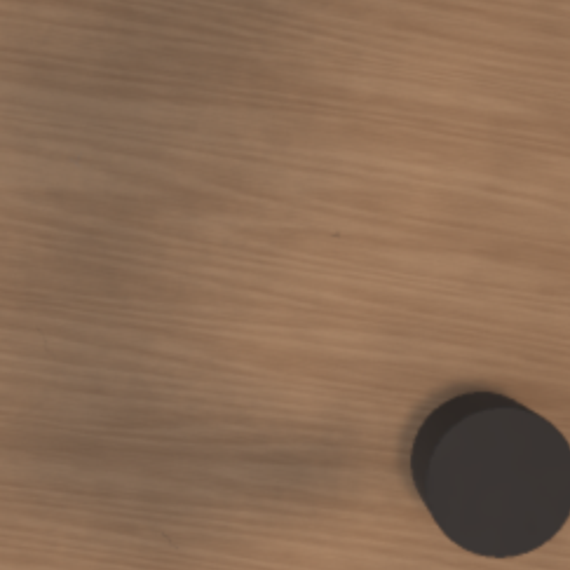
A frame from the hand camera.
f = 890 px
(1) Depth of the surface at x=505, y=507 from the viewer? Roughly is fine. Say it as you would aloud.
Solution: Two hundred fifty-nine millimetres.
(2) I'd like the distance from the camera to the cylinder at x=493, y=475. Roughly is fine. Say it as you would aloud.
Solution: Two hundred fifty-nine millimetres.
(3) From where this photo was taken, how far away is the surface at x=221, y=463? Roughly is fine. Say it as you would aloud.
Solution: Two hundred eighty-seven millimetres.
(4) Work out how far the cylinder at x=493, y=475 is from the surface at x=486, y=301. Roughly is fine. Say it as you would aloud.
Solution: Fifty-eight millimetres.
